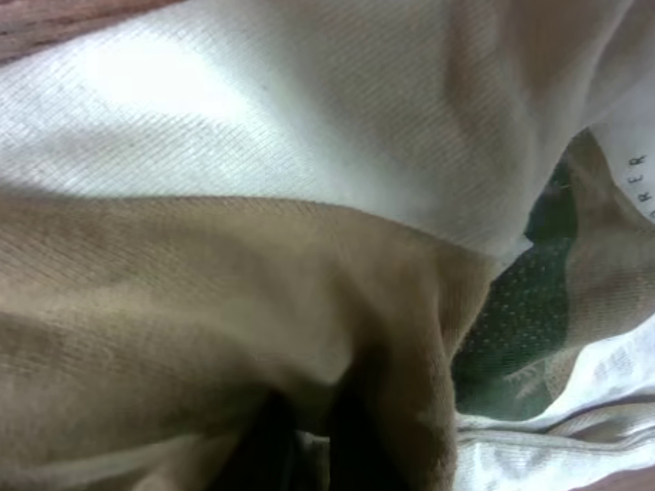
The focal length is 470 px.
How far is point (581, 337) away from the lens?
110 mm

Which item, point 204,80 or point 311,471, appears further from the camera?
point 311,471

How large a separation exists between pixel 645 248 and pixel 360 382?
0.077 meters

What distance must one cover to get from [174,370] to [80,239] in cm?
2.7

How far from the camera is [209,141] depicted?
0.069 meters

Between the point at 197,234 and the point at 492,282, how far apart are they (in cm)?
6.7

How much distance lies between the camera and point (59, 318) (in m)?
0.069

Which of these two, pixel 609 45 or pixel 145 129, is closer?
pixel 145 129

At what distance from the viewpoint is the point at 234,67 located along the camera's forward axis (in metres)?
0.065

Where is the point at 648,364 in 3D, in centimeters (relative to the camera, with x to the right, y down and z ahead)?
(8.9, 3.3, 13.0)

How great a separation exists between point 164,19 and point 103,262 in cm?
3.5

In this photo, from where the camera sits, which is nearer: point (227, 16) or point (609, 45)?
point (227, 16)

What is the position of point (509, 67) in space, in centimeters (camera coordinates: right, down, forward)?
(3.0, -2.9, 7.7)

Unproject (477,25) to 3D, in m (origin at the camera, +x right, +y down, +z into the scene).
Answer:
(0.024, -0.035, 0.074)

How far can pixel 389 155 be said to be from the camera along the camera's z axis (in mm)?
77

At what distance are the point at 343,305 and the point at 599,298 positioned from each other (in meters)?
0.064

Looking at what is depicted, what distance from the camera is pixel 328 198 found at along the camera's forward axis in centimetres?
7.9

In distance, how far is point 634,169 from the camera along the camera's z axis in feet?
0.345

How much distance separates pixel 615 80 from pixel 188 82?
81 mm

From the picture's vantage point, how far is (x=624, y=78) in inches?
3.62

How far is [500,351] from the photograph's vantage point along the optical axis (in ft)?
0.355
